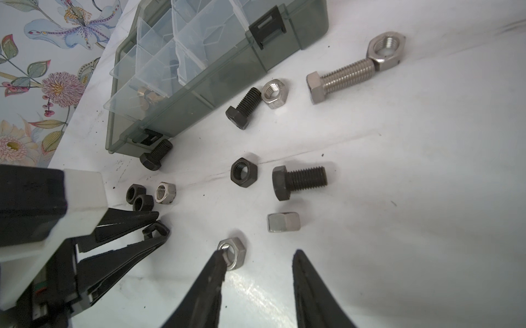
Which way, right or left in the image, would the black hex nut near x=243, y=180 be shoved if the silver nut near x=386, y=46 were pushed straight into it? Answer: left
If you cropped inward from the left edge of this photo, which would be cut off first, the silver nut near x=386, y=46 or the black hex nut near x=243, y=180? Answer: the black hex nut
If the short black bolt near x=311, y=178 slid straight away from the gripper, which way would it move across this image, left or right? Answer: right
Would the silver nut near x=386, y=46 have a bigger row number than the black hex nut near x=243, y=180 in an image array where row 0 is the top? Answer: no
